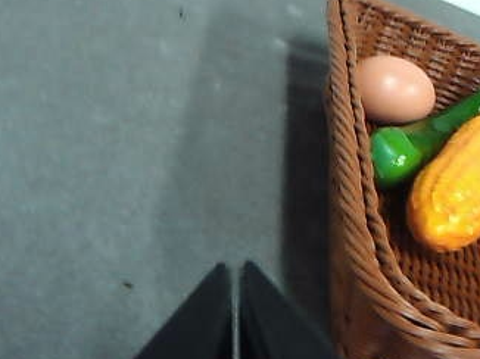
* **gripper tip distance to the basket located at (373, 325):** 140mm
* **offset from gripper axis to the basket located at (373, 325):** right 49mm, then down 86mm
